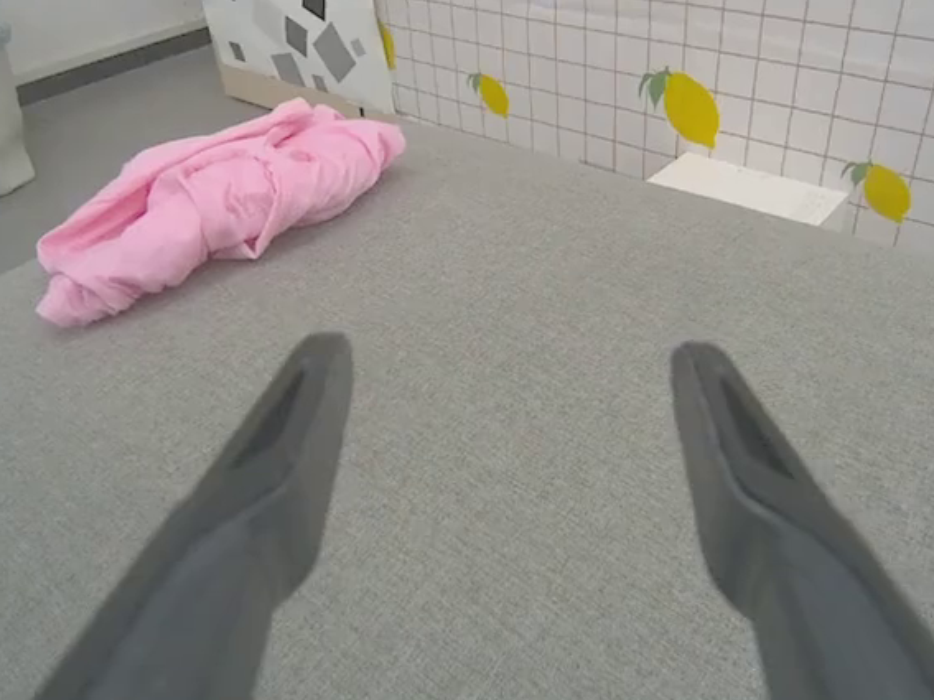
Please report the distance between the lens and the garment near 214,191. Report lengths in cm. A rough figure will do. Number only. 45
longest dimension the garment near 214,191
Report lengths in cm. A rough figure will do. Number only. 23
